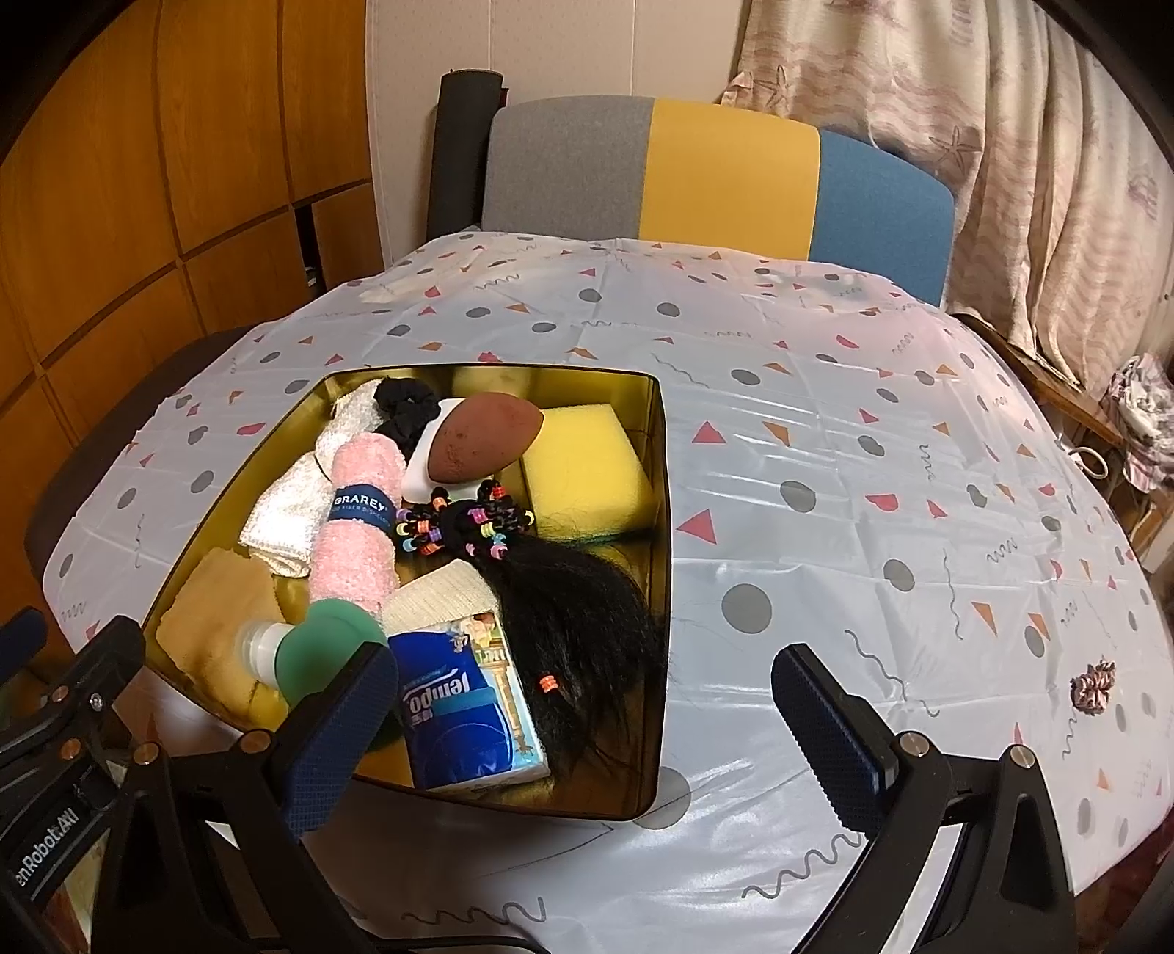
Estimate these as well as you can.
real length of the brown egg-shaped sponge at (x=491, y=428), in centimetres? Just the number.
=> 7.0
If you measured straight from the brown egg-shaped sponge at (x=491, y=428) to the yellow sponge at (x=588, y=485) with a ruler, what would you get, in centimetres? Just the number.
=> 6.4
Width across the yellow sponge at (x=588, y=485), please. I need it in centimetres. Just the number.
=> 6.9
